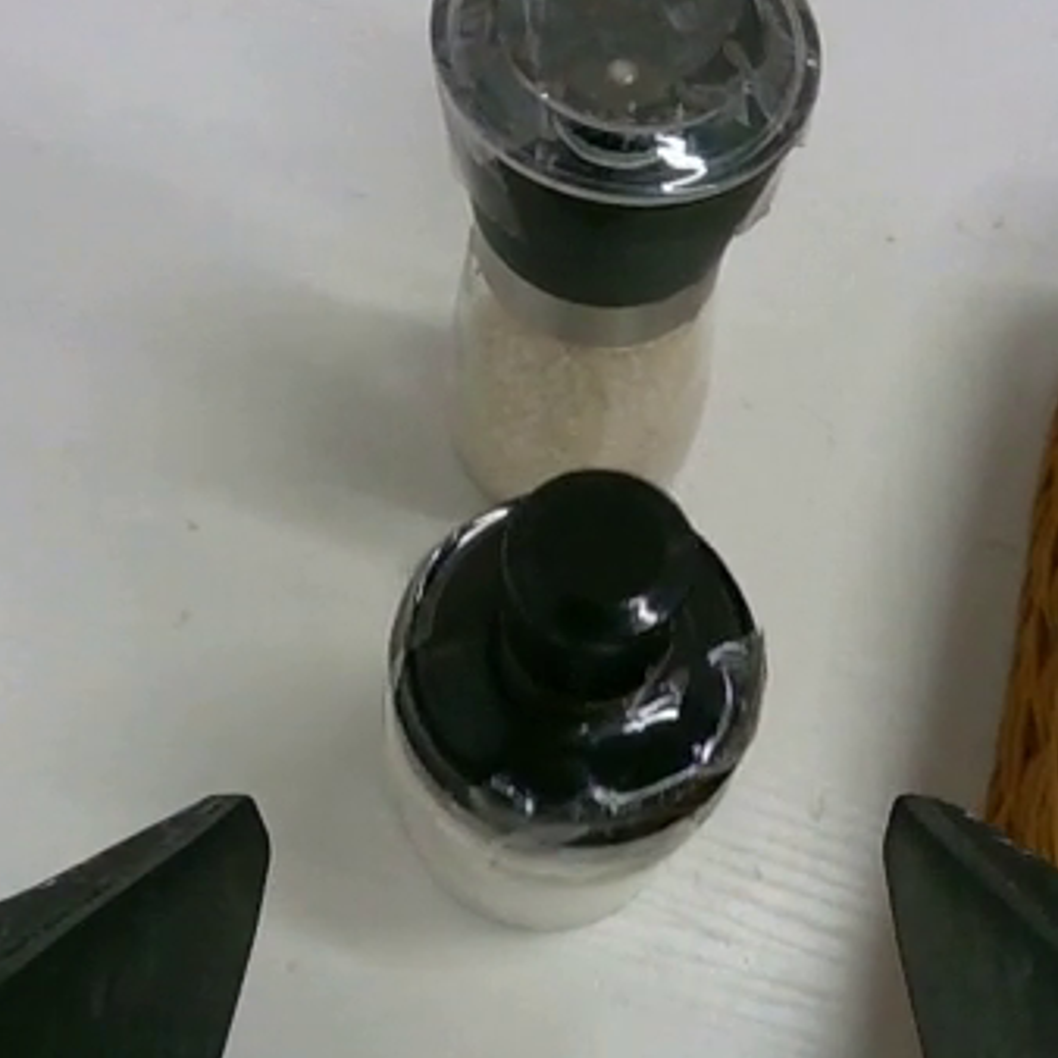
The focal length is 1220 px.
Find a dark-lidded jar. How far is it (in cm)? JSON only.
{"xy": [574, 649], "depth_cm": 15.8}
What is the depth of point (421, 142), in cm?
33.8
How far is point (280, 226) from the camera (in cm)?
32.6
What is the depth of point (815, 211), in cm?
34.6
